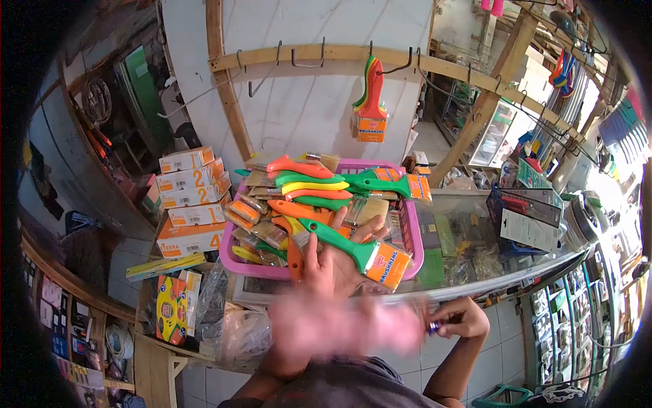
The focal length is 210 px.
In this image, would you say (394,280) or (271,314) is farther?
(394,280)

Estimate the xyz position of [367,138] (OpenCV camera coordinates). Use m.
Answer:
(0.068, -0.158, 0.452)

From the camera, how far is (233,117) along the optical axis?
0.501 meters

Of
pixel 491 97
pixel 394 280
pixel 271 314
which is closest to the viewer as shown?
pixel 271 314

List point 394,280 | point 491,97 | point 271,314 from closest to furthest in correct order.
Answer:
point 271,314 < point 394,280 < point 491,97

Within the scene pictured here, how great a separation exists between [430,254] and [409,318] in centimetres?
48.6

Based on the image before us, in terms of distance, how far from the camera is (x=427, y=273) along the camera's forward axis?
661 mm

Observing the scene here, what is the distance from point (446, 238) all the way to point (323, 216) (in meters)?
0.574

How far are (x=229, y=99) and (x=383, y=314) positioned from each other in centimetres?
59.4

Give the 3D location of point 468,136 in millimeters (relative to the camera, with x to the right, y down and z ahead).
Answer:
(423, -234, 549)

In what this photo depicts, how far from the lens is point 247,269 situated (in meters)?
0.358

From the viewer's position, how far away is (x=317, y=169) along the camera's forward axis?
1.288 ft

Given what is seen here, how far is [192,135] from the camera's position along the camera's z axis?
1.980ft

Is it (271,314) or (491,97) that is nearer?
(271,314)

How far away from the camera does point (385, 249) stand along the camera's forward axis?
32.6cm

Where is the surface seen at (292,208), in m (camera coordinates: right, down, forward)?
(-0.085, -0.001, 0.397)

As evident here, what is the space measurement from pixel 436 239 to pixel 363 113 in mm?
550

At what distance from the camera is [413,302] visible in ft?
0.970

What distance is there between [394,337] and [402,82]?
547 mm

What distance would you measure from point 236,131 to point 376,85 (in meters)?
0.427

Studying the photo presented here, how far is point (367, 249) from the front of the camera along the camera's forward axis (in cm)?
32.4

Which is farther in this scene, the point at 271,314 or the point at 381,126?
the point at 381,126

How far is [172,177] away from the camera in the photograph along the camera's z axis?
50.3 centimetres
